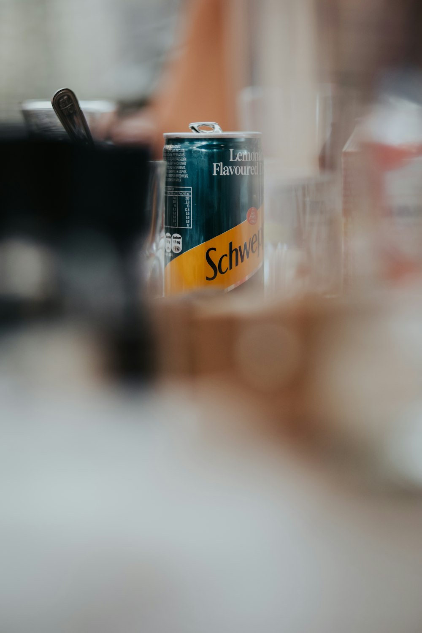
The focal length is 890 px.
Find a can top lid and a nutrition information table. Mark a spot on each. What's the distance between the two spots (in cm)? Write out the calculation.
Can top lid: pixel (209, 132), depth ≈ 48.0 cm
Nutrition information table: pixel (178, 207), depth ≈ 48.0 cm
Difference across the image ≈ 4.3 cm
Depth difference = 48.0 - 48.0 = 0.0 cm
Straight-line distance = √(difference across the image² + depth difference²) = √(4.3² + 0.0²) = 4.3 cm
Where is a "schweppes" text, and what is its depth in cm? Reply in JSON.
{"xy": [234, 254], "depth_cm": 47.3}
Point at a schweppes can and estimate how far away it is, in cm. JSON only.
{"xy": [213, 209], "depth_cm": 47.3}
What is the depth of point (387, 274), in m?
0.41
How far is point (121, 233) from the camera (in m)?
0.41
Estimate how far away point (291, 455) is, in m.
0.38
